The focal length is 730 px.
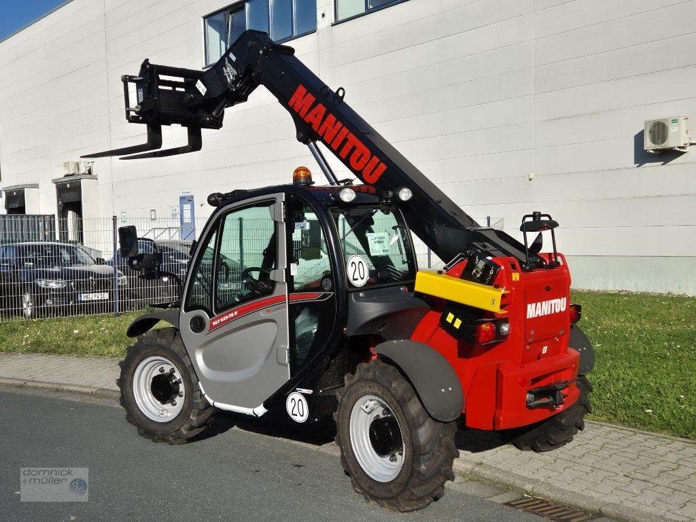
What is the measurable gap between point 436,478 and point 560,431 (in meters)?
1.50

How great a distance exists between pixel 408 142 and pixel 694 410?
14.6 m

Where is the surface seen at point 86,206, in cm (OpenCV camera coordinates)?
(-1183, -248, 3288)

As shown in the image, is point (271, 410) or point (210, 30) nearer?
point (271, 410)

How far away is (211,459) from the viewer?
18.8 feet

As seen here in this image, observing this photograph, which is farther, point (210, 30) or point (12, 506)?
point (210, 30)

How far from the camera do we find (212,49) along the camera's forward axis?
25.8m

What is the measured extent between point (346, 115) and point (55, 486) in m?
3.56

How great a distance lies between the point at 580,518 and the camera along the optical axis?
4496mm

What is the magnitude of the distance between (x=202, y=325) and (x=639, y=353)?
5693 mm

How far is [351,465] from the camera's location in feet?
15.5

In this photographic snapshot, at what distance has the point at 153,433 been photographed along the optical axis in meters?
6.11

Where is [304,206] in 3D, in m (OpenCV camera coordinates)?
(-0.31, -0.39, 5.14)

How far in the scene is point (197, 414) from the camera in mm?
5836

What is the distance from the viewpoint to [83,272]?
48.2ft

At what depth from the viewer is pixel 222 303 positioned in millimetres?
5645

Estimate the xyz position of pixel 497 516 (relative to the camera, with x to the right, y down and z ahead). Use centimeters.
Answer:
(93, 159, 453)

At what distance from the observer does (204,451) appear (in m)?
5.95

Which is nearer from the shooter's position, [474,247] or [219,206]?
[474,247]

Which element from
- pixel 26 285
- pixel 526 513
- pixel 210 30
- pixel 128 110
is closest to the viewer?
pixel 526 513

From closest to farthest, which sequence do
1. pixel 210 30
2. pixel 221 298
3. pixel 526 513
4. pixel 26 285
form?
pixel 526 513
pixel 221 298
pixel 26 285
pixel 210 30

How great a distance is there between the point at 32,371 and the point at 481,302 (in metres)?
7.43

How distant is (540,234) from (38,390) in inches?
259
